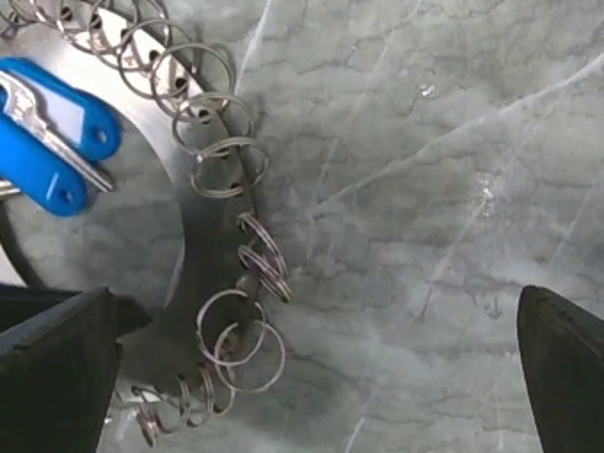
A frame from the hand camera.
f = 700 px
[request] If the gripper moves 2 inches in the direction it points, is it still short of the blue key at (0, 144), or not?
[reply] yes
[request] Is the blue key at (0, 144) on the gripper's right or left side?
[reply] left
